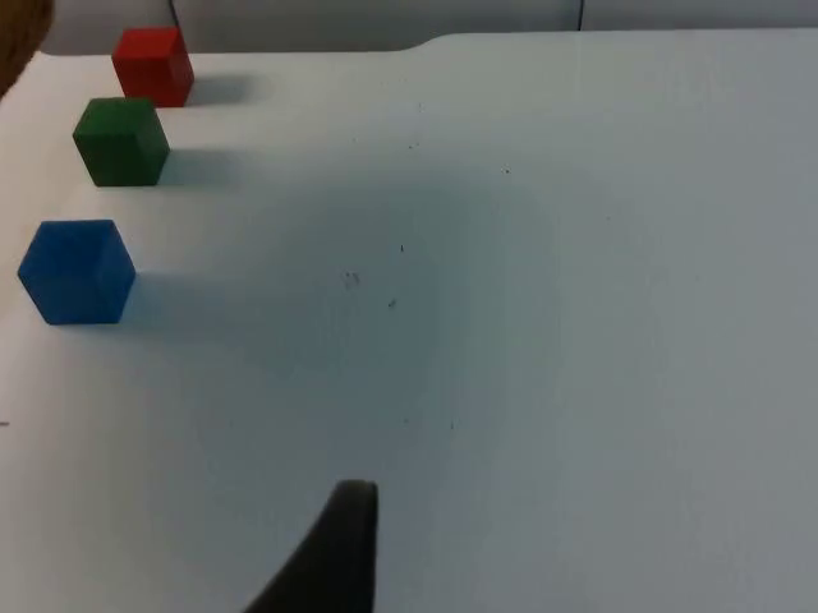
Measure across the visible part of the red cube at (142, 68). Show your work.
Physical span ≈ 6.6 cm
Edge pixels: (116, 70), (191, 65)
Apparent span = sqrt((191 - 116)^2 + (70 - 65)^2) = 75 px
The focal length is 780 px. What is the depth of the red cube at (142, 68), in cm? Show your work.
Distance = focal length * physical span / apparent span = 780 * 6.6 / 75 = 68.6 cm
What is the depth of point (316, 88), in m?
0.71
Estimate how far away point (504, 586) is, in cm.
39.9
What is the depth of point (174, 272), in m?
0.56
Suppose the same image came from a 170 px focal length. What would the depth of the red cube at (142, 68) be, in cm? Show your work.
Distance = focal length * physical span / apparent span = 170 * 6.6 / 75 = 15.0 cm
